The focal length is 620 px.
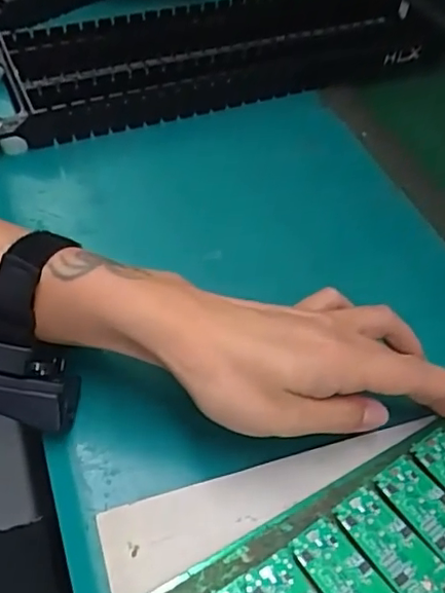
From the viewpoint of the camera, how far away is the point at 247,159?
520 mm

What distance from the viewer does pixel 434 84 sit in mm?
641

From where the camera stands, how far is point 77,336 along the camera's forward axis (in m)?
0.317

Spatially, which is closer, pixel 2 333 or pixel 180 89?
pixel 2 333

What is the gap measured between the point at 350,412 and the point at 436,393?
1.77 inches

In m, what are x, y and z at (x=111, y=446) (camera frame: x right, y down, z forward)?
(-0.061, 0.082, 0.339)

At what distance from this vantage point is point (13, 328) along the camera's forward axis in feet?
1.026

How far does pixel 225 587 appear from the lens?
28.7cm

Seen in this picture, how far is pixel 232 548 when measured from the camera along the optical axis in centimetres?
30.1

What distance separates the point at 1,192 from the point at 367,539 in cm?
35.0

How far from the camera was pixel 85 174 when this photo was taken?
19.84 inches

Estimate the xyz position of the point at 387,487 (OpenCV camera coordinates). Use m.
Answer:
(0.086, 0.099, 0.318)

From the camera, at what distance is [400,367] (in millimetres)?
310

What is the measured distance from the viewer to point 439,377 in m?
0.318

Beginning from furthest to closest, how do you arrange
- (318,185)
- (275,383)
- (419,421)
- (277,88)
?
(277,88) → (318,185) → (419,421) → (275,383)

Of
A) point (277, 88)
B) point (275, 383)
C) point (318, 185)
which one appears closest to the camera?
point (275, 383)

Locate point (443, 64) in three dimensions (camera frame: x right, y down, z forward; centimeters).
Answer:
(22.7, -23.8, 64.3)

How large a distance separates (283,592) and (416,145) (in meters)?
0.471

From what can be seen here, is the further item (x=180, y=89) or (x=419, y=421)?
(x=180, y=89)

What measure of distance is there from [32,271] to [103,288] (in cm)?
3.5

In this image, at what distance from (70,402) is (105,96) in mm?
275

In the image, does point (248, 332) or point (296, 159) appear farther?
point (296, 159)

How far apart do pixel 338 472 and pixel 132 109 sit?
1.106 feet
